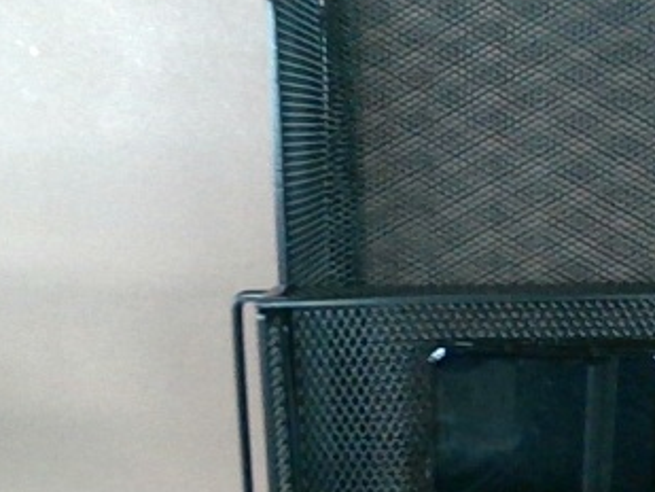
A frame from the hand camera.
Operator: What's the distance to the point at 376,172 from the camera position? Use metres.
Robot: 0.368 m
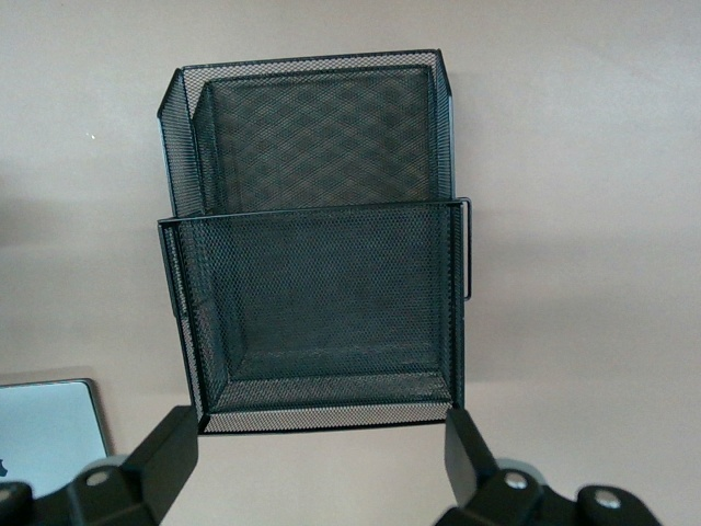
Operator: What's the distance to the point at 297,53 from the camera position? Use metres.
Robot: 0.450 m
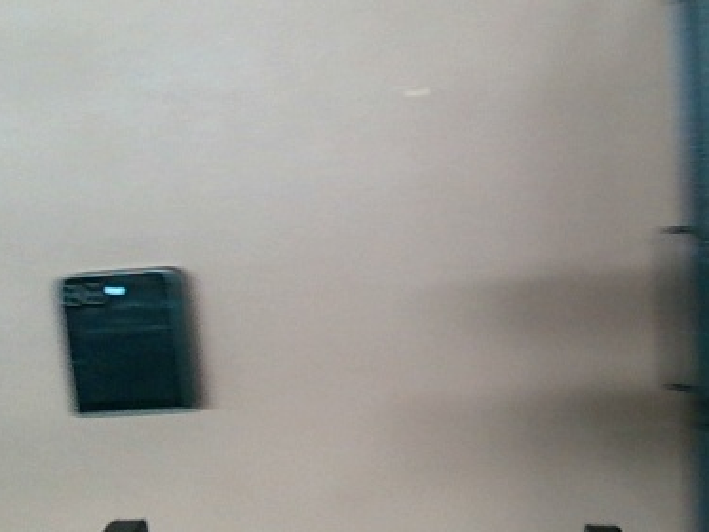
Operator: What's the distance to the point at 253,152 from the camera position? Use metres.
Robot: 0.416 m
